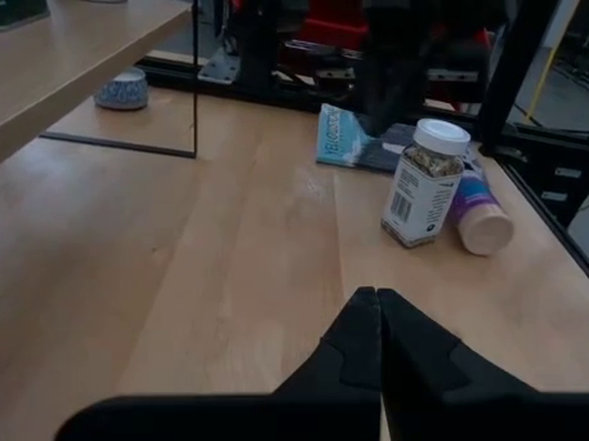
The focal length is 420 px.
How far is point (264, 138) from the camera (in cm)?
51.7
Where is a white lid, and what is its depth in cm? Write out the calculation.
Pixel: (440, 136)
Endpoints: (417, 128), (467, 145)
Size in pixels = √((467 − 417)² + (145 − 128)²) = 53 px
Real size ≈ 4.2 cm
Distance from the camera = focal length × real size / size in pixels = 420 × 4.2 / 53 = 33.3 cm
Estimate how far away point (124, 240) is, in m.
0.32
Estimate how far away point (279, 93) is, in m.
0.61
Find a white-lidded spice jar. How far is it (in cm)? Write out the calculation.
Pixel: (429, 168)
Endpoints: (404, 246), (445, 121)
Size in pixels = √((445 − 404)² + (246 − 121)²) = 132 px
Real size ≈ 11.3 cm
Distance from the camera = focal length × real size / size in pixels = 420 × 11.3 / 132 = 36.0 cm
